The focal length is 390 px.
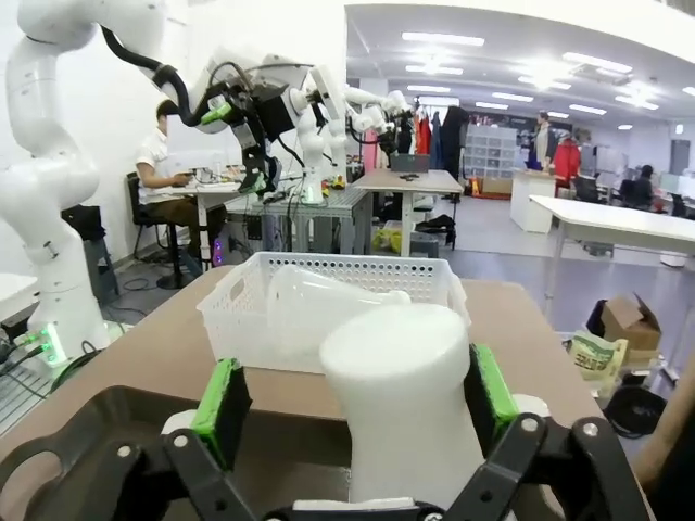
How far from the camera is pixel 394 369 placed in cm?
11.4

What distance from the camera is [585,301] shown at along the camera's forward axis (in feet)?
9.05

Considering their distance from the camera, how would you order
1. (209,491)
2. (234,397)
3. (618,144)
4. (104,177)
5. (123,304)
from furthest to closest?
1. (618,144)
2. (104,177)
3. (123,304)
4. (234,397)
5. (209,491)

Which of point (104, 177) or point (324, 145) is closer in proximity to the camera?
point (324, 145)

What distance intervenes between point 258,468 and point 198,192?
7.115 ft

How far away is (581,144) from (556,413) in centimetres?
662.3

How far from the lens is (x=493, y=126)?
5.76m

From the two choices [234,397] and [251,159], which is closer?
[234,397]

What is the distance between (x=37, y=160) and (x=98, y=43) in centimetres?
310.2

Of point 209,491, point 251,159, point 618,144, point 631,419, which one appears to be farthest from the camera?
point 618,144

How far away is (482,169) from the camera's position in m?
6.08

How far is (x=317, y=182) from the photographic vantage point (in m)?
2.27

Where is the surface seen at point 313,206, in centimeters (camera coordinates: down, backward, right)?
(-36.1, -218.0, -19.6)

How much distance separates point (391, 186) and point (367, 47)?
3987 millimetres

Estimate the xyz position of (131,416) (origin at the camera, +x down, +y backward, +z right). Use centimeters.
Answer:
(13.7, -31.7, -20.5)

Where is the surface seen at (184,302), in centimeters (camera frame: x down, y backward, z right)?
(5.0, -59.2, -26.3)

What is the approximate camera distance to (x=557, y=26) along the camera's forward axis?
3.23 metres

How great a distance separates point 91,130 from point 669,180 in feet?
24.78

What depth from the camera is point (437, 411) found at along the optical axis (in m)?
0.12

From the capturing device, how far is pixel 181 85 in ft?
1.85

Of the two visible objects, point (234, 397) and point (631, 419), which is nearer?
point (234, 397)

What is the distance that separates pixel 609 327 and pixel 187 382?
1.94 m

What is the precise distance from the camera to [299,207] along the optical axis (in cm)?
219.2
